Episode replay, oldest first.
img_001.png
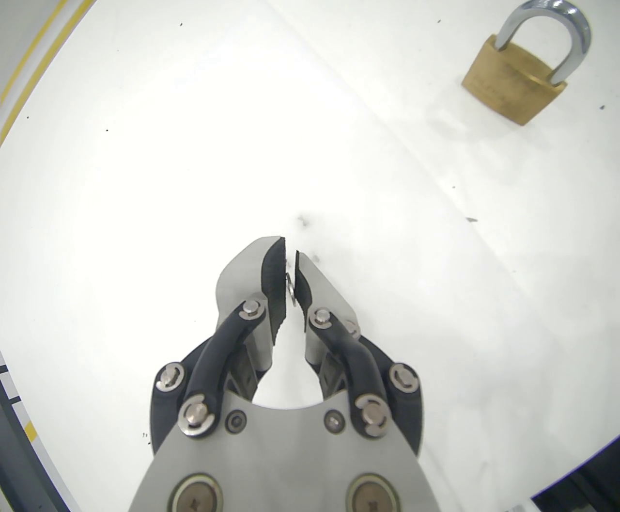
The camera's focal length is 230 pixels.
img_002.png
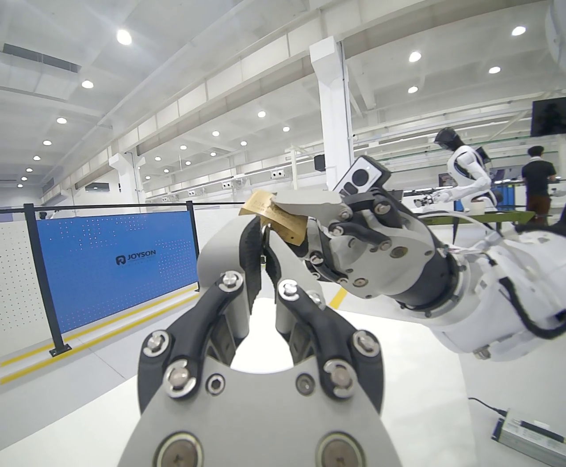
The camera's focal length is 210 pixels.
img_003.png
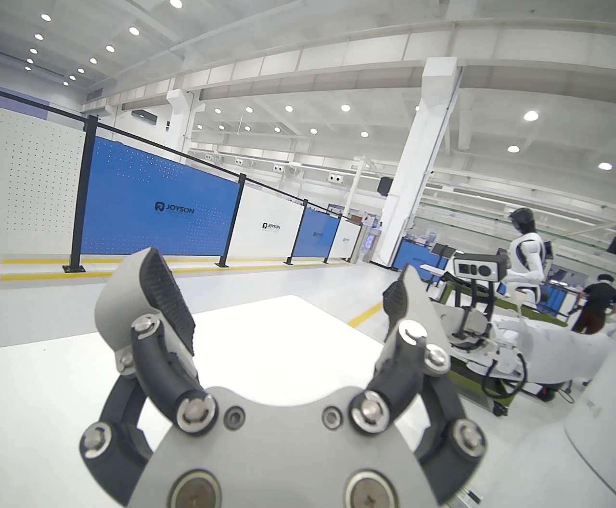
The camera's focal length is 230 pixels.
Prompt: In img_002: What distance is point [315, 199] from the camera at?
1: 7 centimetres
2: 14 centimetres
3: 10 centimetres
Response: 2

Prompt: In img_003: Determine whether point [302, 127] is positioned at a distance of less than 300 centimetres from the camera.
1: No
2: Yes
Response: 1

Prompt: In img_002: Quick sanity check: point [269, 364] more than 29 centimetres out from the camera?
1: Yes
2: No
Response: 1

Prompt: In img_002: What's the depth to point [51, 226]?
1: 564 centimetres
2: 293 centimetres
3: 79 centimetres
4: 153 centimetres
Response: 4

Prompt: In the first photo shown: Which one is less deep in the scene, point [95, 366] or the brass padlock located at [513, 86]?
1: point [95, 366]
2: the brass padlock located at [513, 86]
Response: 2

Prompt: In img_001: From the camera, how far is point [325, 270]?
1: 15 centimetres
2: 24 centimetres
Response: 1

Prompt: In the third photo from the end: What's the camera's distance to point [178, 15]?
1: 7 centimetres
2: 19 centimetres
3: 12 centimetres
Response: 2

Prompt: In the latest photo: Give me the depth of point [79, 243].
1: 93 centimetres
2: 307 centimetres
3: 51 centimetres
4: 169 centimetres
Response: 4

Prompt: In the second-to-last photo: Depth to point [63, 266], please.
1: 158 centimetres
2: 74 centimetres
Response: 1

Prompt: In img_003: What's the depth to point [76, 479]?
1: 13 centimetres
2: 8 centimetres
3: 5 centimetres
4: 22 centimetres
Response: 4

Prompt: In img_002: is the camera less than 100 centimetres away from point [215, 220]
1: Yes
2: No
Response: 2

